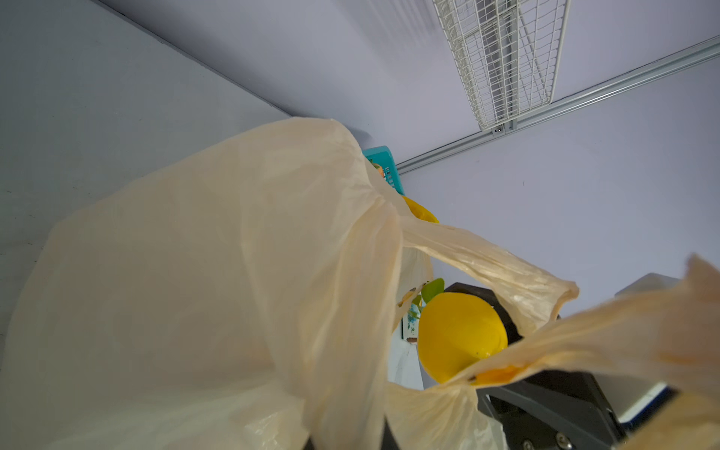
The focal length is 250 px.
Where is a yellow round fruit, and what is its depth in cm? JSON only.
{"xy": [461, 335], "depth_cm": 16.6}
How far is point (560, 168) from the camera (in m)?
0.669
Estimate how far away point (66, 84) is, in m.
0.238
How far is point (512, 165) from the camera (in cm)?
72.8
